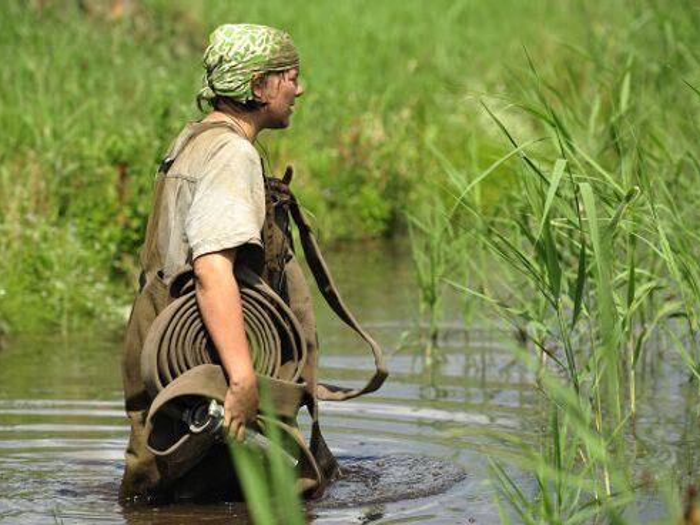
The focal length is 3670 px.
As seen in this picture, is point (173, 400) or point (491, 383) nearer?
point (173, 400)

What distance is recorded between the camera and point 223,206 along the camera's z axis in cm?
1130

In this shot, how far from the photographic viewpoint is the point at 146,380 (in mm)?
11609

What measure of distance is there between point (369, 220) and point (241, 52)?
14.9m

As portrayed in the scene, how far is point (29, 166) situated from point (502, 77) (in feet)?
33.4

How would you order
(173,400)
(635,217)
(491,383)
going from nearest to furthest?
(173,400) → (635,217) → (491,383)

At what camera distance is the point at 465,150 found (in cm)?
2738

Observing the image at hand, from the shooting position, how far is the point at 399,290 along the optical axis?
22.8 metres

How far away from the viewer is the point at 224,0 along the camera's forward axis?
35.2m

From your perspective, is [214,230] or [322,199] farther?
[322,199]

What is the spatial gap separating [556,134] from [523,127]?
17.3 m

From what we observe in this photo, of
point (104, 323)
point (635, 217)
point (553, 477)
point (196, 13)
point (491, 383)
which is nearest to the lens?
point (553, 477)

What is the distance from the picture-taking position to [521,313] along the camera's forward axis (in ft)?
48.2

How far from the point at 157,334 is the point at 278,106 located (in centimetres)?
97

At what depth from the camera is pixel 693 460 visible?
1387 cm

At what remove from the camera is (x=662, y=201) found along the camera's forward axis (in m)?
15.3

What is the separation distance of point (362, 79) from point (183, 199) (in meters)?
18.4

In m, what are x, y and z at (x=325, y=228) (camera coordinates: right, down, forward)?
(-0.17, -0.24, 26.34)

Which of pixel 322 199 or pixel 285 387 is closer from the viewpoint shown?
pixel 285 387

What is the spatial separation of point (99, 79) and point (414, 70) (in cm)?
641

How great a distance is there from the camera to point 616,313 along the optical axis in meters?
13.8

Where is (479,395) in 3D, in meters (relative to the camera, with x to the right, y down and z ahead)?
(0.60, 0.61, 16.89)

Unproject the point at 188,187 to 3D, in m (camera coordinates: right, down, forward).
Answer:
(-0.51, -0.24, 11.70)
